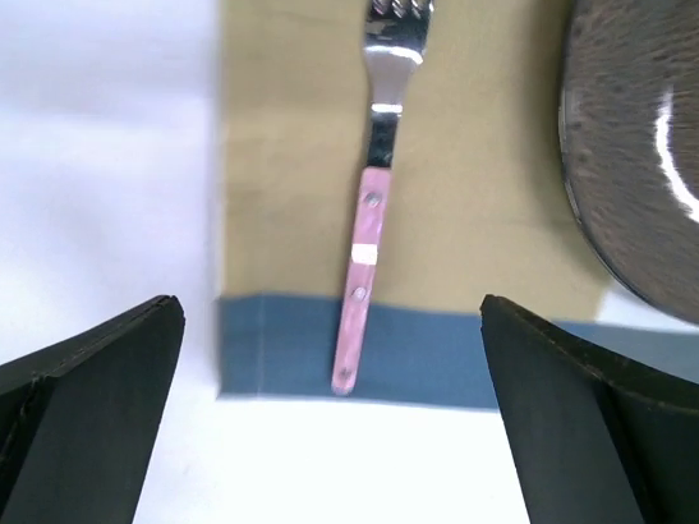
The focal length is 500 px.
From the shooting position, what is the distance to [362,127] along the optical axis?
0.199 meters

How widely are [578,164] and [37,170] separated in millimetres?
220

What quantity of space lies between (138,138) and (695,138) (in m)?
0.226

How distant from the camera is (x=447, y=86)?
193mm

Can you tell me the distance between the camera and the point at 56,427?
0.288ft

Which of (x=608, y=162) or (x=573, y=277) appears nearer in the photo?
(x=608, y=162)

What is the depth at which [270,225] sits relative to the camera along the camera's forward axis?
0.217 meters

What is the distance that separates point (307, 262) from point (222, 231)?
0.039 m

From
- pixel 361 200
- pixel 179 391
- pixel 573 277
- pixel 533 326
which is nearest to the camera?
pixel 533 326

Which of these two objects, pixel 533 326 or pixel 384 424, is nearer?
pixel 533 326

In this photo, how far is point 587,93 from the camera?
0.596 feet

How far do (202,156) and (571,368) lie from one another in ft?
0.544

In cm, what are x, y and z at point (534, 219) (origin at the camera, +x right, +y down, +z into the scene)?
(8.1, -1.9, 21.9)

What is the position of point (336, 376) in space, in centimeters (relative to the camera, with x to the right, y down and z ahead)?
(-0.6, 5.7, 25.2)

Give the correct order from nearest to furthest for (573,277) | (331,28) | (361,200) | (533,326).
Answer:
1. (533,326)
2. (331,28)
3. (361,200)
4. (573,277)

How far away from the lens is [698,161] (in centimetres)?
20.4

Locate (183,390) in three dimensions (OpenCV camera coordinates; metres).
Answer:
(-0.086, 0.067, 0.261)

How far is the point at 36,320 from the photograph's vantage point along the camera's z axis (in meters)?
0.239

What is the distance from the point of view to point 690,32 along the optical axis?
0.180 metres

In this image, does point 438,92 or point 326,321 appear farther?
point 326,321

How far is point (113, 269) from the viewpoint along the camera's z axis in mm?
228

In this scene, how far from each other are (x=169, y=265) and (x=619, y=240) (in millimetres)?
197
